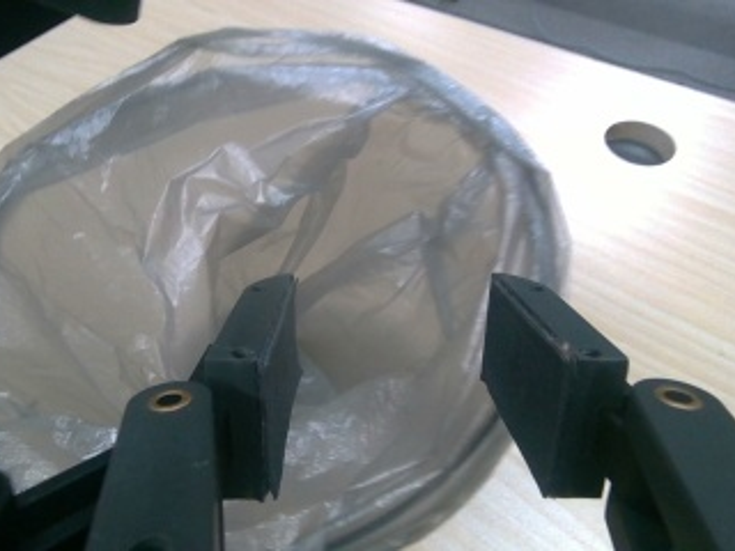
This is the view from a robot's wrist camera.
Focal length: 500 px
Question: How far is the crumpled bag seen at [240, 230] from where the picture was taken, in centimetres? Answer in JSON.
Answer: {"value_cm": 17.4}

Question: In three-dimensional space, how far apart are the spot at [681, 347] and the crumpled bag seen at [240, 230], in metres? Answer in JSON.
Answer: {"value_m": 0.257}

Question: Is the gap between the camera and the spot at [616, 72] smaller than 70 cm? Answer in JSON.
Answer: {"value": true}

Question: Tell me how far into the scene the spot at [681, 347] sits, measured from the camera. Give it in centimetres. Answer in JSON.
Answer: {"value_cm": 28.9}

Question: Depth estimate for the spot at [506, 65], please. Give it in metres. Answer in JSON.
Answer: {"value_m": 0.442}

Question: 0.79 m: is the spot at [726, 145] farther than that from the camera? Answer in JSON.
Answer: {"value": false}

